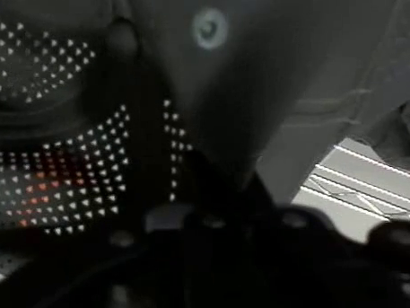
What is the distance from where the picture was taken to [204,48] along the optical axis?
0.153m

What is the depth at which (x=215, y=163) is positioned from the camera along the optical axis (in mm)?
154

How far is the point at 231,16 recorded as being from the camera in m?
0.150

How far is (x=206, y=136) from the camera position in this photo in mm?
161

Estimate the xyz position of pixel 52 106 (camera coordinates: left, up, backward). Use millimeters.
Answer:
(43, 13, -180)

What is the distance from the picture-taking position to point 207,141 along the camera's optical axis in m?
0.162

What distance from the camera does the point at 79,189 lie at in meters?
0.183

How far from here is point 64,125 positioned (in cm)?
18.1

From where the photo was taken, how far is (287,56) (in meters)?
0.153

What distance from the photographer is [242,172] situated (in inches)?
6.36

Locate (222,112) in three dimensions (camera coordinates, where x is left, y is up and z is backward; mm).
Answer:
(-4, 10, -158)

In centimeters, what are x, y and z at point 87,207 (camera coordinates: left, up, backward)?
(3.3, -1.5, -18.3)
